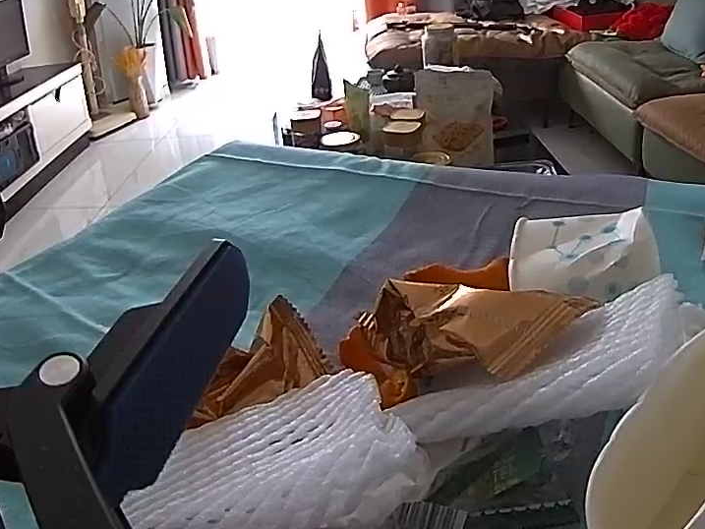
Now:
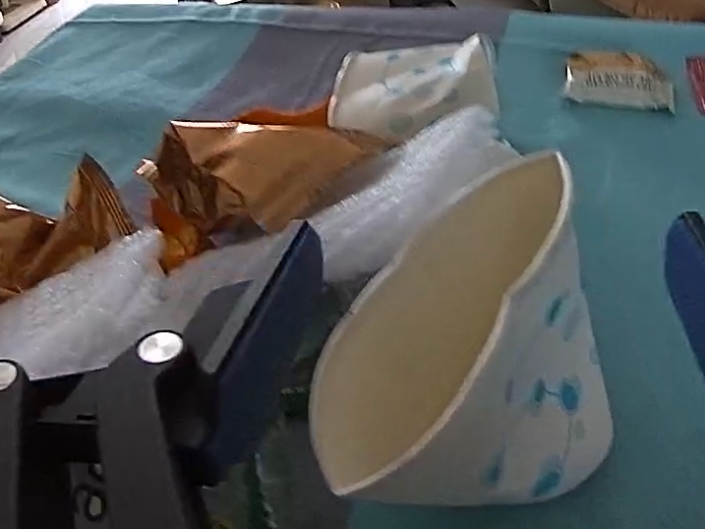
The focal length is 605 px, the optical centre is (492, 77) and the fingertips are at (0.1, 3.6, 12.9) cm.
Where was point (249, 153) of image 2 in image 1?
[478, 312]
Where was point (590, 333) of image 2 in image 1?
out of view
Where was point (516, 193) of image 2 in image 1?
out of view
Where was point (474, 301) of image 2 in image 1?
[694, 431]
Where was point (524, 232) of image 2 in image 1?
out of view
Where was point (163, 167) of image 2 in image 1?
[380, 318]
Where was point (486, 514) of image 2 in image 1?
out of view
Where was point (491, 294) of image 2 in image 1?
out of view
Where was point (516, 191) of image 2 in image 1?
out of view
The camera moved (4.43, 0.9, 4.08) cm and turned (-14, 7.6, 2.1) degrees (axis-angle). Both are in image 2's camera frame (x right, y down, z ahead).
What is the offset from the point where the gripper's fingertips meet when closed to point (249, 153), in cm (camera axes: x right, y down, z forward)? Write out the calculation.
In image 1: (478, 312)
Lens distortion: too large to triangulate
Depth ≈ 18.1 cm
Right of the camera ≈ -7.8 cm
Down from the camera ≈ 2.4 cm
Offset = (right, down, depth) - fingertips = (-7.8, 2.4, 18.1) - (0.1, 3.6, 12.9) = (-7.9, -1.2, 5.2) cm
Between the fingers? no
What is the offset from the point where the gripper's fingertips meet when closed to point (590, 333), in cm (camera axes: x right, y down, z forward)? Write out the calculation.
In image 1: out of view, so can't triangulate
Depth ≈ 14.0 cm
Right of the camera ≈ 2.4 cm
Down from the camera ≈ 6.4 cm
Offset = (right, down, depth) - fingertips = (2.4, 6.4, 14.0) - (0.1, 3.6, 12.9) = (2.3, 2.8, 1.1) cm
Between the fingers? no
